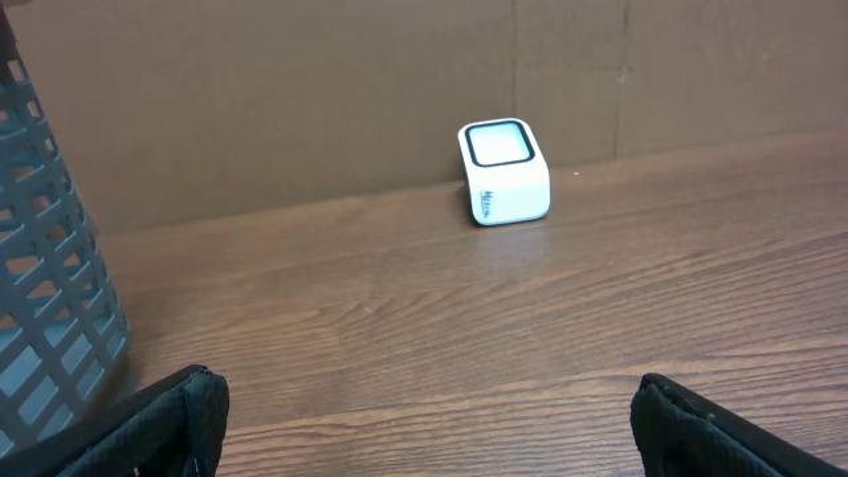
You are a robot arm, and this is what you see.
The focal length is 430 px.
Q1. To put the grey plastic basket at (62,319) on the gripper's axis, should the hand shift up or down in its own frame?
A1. For pointing at the grey plastic basket at (62,319), the required vertical shift in the gripper's frame is down.

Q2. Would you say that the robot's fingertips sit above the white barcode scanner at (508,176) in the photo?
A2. No.

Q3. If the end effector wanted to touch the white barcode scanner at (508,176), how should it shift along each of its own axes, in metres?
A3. In the end effector's own frame, reaching the white barcode scanner at (508,176) takes a move of 0.089 metres right, 0.073 metres down and 0.382 metres forward.

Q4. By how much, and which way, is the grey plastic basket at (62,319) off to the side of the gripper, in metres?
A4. 0.224 metres left to line up with the grey plastic basket at (62,319).

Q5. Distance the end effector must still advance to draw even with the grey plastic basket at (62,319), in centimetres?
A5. That'd be 14.3 centimetres.

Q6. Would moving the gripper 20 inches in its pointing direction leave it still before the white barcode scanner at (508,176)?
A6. No.

